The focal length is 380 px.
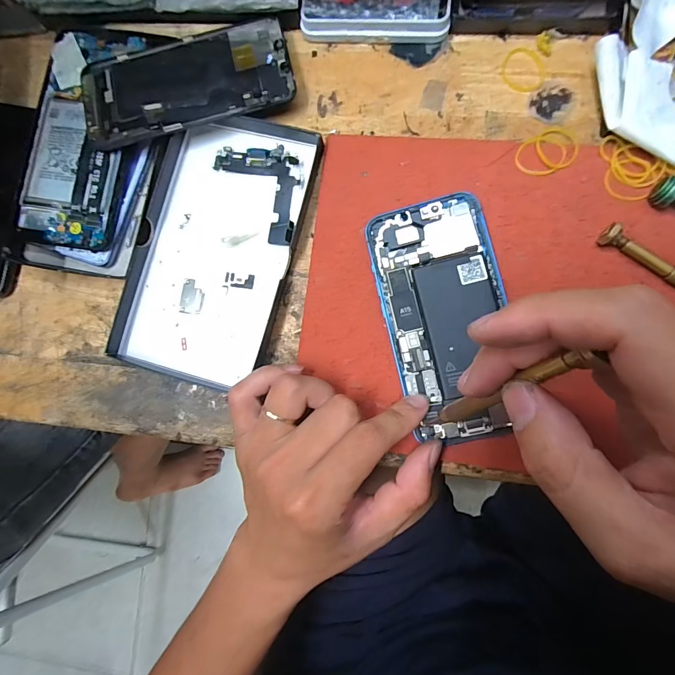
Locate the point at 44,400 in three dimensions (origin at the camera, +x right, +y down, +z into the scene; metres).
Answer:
(-0.207, 0.044, 0.269)

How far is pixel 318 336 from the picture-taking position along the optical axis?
24.7cm

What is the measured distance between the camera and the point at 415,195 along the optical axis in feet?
0.81

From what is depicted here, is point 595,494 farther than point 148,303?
No

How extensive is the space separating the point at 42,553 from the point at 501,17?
3.949ft

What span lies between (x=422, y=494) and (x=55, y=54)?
0.37m

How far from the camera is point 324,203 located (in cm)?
25.5

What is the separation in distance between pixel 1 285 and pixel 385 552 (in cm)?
38.2

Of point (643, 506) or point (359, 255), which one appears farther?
point (359, 255)

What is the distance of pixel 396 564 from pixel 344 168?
1.133 ft

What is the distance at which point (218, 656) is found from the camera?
0.24m

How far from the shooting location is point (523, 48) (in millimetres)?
250

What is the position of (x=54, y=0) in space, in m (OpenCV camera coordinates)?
(-0.190, -0.226, 0.256)

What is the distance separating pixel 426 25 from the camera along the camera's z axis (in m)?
0.25

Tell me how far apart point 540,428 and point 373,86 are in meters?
0.25

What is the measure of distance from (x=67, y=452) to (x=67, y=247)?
36.6 cm

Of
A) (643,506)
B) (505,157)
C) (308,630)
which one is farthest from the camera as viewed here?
(308,630)

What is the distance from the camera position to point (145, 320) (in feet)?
0.86

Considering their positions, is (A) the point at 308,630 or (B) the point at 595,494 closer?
(B) the point at 595,494

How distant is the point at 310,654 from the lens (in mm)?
341

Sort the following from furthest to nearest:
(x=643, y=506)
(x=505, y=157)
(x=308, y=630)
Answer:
(x=308, y=630)
(x=505, y=157)
(x=643, y=506)

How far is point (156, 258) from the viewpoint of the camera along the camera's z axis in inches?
10.40

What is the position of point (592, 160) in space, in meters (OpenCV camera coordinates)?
(0.156, -0.109, 0.234)
